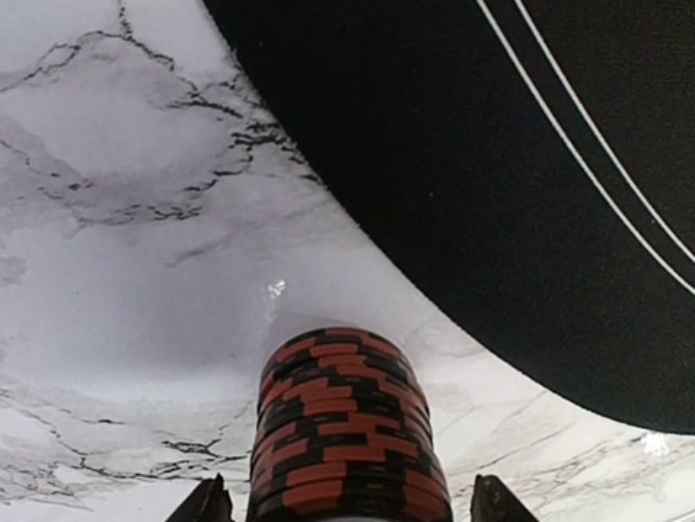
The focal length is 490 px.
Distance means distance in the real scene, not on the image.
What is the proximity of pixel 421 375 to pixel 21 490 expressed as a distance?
0.511ft

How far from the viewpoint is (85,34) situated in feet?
0.274

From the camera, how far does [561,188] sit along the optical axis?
100 millimetres

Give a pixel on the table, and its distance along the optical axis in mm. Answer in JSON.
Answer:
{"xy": [75, 223], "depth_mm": 101}

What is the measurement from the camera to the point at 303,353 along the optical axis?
108 millimetres

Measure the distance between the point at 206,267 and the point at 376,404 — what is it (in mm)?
48

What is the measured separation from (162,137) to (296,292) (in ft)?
0.147

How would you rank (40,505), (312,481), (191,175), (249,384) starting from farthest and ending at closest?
(40,505) > (249,384) > (191,175) > (312,481)

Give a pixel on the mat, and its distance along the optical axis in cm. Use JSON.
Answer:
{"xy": [555, 94], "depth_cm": 9.1}

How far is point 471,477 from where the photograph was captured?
14.2 cm

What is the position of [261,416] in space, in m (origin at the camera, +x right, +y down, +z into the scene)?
(-0.019, 0.034, 0.104)

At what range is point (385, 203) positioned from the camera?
3.95 inches

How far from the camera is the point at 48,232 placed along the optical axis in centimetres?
10.2

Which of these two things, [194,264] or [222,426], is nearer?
[194,264]

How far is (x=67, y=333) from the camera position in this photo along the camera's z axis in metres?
0.114

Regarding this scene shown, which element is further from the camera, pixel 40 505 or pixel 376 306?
pixel 40 505

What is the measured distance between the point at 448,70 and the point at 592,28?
3.3cm

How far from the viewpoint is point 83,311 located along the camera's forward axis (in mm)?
111

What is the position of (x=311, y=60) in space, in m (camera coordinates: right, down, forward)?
(-0.007, -0.038, 0.087)
